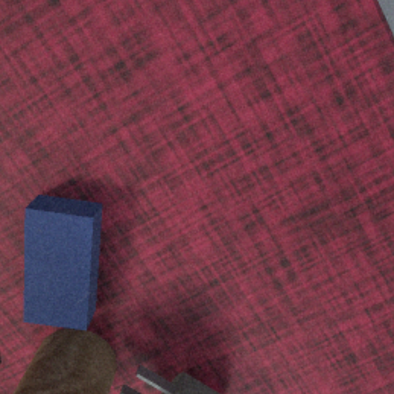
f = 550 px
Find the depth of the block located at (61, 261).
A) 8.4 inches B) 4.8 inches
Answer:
A)
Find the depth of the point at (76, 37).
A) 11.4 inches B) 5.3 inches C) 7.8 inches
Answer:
C)
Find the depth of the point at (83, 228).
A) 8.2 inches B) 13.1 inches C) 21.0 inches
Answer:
A)
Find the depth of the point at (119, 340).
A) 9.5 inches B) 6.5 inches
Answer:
A)
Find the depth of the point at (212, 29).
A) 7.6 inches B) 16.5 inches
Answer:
A)
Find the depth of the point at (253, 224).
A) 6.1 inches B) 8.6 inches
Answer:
B)
